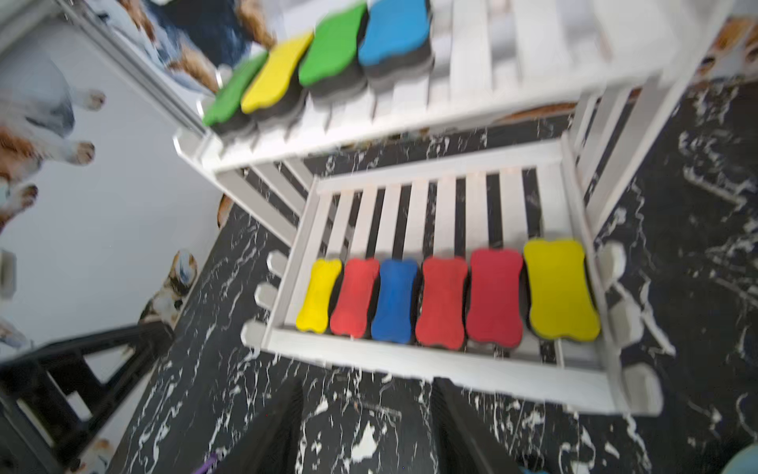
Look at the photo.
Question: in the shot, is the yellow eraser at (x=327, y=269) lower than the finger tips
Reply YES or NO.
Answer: NO.

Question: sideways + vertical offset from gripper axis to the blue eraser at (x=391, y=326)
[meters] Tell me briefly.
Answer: You'd move 0.018 metres right and 0.071 metres down.

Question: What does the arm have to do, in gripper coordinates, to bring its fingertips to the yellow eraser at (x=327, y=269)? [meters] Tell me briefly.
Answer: You'd move 0.043 metres left, 0.059 metres down and 0.169 metres forward.

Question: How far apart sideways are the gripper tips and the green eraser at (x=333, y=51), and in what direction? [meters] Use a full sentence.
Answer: The sideways correction needed to align the end effector with the green eraser at (x=333, y=51) is 0.022 metres left.

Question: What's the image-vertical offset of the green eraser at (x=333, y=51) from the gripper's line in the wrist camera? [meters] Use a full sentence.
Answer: In the end effector frame, the vertical misalignment between the approach axis and the green eraser at (x=333, y=51) is 0.111 metres up.

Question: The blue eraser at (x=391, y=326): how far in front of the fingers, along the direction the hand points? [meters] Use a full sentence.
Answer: For the fingertips to be even with the blue eraser at (x=391, y=326), the arm must advance 0.105 metres.

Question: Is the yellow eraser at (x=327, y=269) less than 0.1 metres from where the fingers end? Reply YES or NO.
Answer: NO

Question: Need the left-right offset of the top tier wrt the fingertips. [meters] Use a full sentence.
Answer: Lining my fingers up with the top tier takes a sideways move of 0.071 metres right.

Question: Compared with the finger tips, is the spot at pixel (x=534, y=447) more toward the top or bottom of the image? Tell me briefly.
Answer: The spot at pixel (x=534, y=447) is closer to the bottom edge than the finger tips.

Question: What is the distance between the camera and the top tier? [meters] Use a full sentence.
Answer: Looking through the camera, the top tier is about 0.128 metres away.

